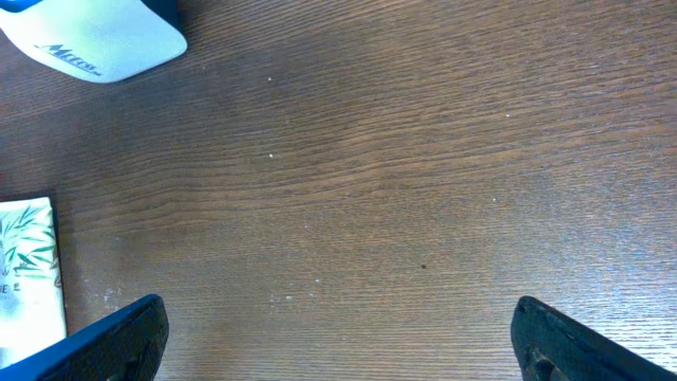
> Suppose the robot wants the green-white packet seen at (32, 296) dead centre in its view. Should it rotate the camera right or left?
left
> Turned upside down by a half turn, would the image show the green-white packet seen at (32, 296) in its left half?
no
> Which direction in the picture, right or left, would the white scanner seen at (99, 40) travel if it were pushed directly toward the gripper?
right
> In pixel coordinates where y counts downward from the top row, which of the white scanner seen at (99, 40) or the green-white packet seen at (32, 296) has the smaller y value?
the white scanner
